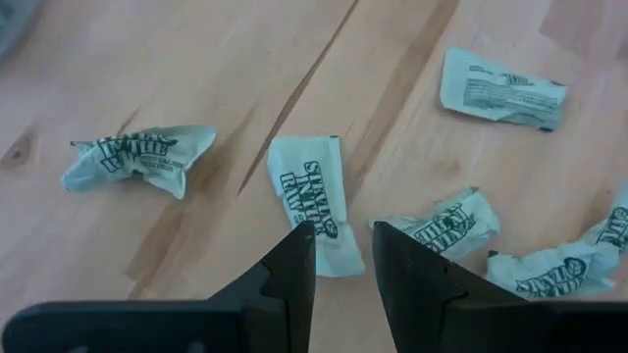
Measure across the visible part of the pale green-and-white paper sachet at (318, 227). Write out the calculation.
Real size ≈ 5.8 cm
Edges: (300, 137), (328, 276)
Apparent size = √((328 - 300)² + (276 - 137)²) = 142 px
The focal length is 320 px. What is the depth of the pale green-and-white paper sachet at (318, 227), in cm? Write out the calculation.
Distance from the camera = focal length · real size / apparent size = 320 · 5.8 / 142 = 13.1 cm
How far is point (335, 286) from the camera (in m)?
0.13
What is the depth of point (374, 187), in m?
0.14
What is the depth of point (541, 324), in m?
0.04
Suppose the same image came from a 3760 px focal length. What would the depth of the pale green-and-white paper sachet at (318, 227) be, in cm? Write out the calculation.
Distance from the camera = focal length · real size / apparent size = 3760 · 5.8 / 142 = 153.6 cm
